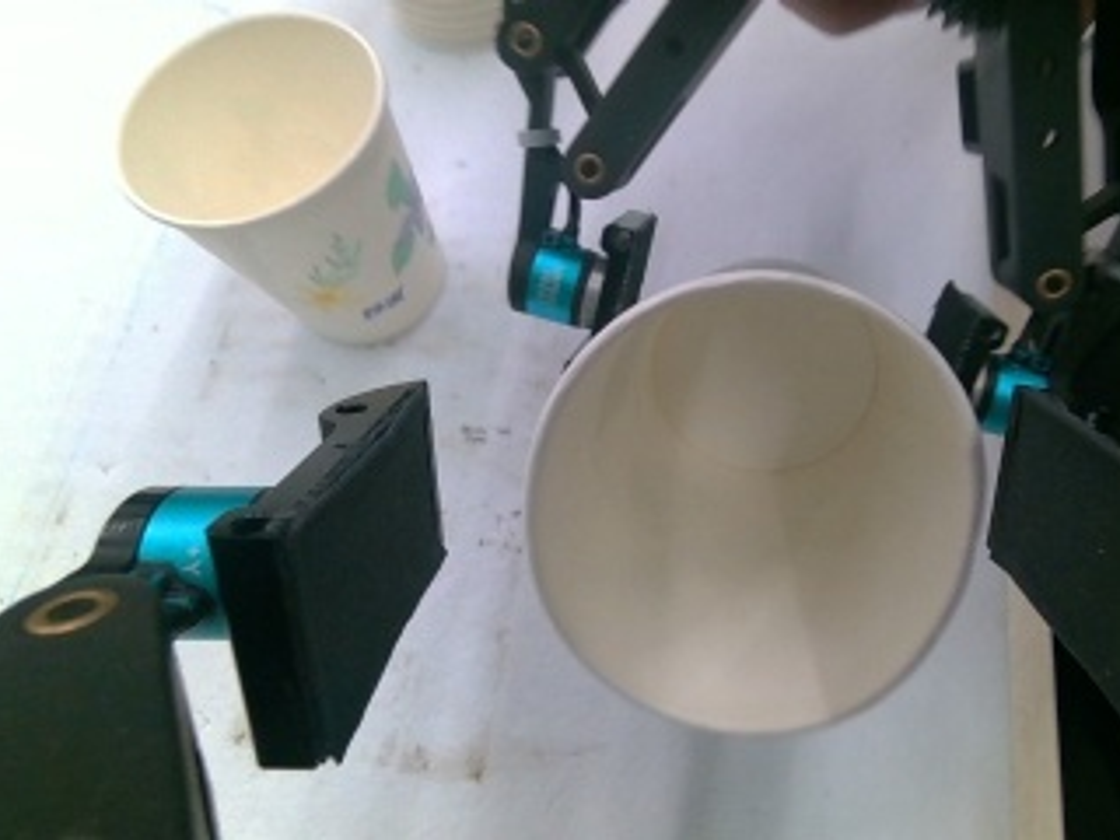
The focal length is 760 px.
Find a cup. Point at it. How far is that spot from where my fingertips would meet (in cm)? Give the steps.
Where the fingertips would meet: pixel (717, 461), depth ≈ 11.2 cm
Cup: pixel (264, 152), depth ≈ 23.0 cm
Ahead = object depth − fingertip depth = 23.0 − 11.2 = 11.8 cm
Right of the fingertips ≈ -12.7 cm
Down from the fingertips ≈ -8.7 cm
Distance = √(ahead² + right² + down²) = √(11.8² + (-12.7)² + (-8.7)²) = 19.4 cm
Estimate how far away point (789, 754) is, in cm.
20.0
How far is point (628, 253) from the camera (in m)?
0.142
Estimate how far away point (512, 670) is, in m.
0.214
